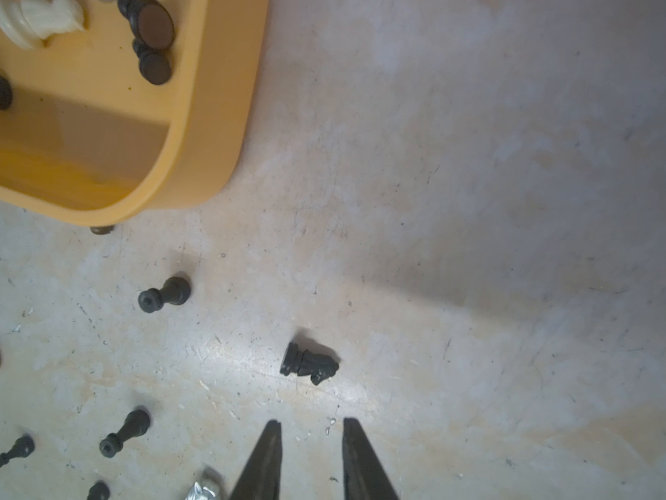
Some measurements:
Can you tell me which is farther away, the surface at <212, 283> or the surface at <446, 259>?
The surface at <212, 283>
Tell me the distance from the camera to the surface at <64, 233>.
Approximately 183 millimetres
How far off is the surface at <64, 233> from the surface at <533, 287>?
Approximately 288 millimetres
